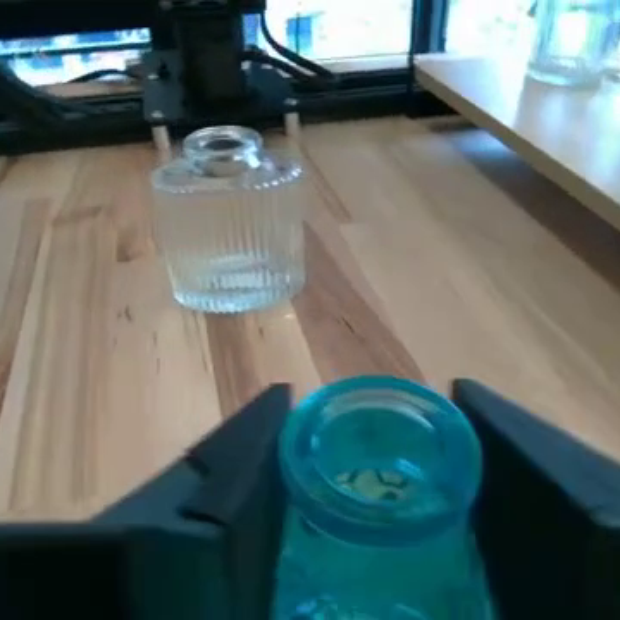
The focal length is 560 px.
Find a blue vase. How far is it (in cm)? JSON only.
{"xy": [381, 453], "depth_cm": 8.5}
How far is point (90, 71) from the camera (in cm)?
61.0
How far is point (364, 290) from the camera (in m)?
0.294
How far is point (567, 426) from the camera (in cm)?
22.2
